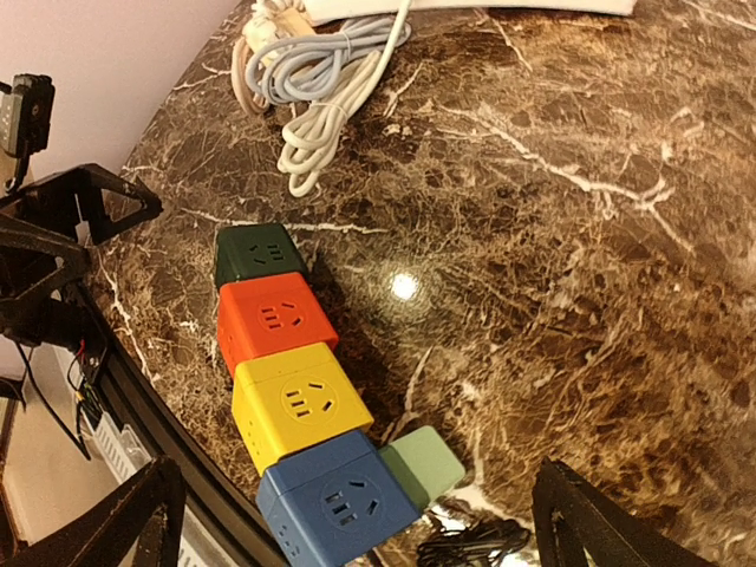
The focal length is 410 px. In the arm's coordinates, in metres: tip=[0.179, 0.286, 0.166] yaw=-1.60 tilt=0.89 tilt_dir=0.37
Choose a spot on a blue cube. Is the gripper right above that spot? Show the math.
Blue cube: at (332, 502)
Where the gripper would land: (480, 449)
Offset right in the image ≈ -0.053 m
Offset up in the image ≈ -0.021 m
Image right, in the arm's axes = (cos(yaw), sin(yaw)) = (cos(-1.60), sin(-1.60)) = (-0.029, -1.000)
Image up, in the arm's axes = (-sin(yaw), cos(yaw)) = (1.000, -0.029)
Move = offset right * image right + offset up * image up = -0.053 * (-0.029, -1.000) + (-0.021) * (1.000, -0.029) = (-0.019, 0.054) m
Target = tip + move = (0.179, 0.286) + (-0.019, 0.054) = (0.160, 0.340) m
Distance to move = sqrt((-0.019)^2 + 0.054^2) = 0.057 m
Lined up (within 0.02 m)? 0.057 >= 0.02, so no
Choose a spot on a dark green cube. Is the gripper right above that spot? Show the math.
Dark green cube: at (255, 251)
Where the gripper would land: (480, 449)
Offset right in the image ≈ -0.134 m
Offset up in the image ≈ 0.134 m
Image right, in the arm's axes = (cos(yaw), sin(yaw)) = (cos(-1.60), sin(-1.60)) = (-0.029, -1.000)
Image up, in the arm's axes = (-sin(yaw), cos(yaw)) = (1.000, -0.029)
Move = offset right * image right + offset up * image up = -0.134 * (-0.029, -1.000) + 0.134 * (1.000, -0.029) = (0.138, 0.130) m
Target = tip + move = (0.179, 0.286) + (0.138, 0.130) = (0.317, 0.416) m
Distance to move = sqrt(0.138^2 + 0.130^2) = 0.190 m
Lined up (within 0.02 m)? 0.190 >= 0.02, so no
